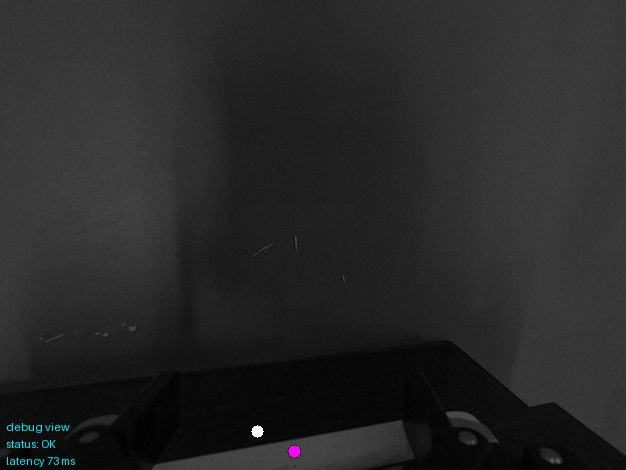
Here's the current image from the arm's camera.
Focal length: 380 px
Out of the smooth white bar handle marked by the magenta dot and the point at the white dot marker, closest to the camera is the smooth white bar handle marked by the magenta dot.
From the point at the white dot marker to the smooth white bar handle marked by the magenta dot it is 6 centimetres.
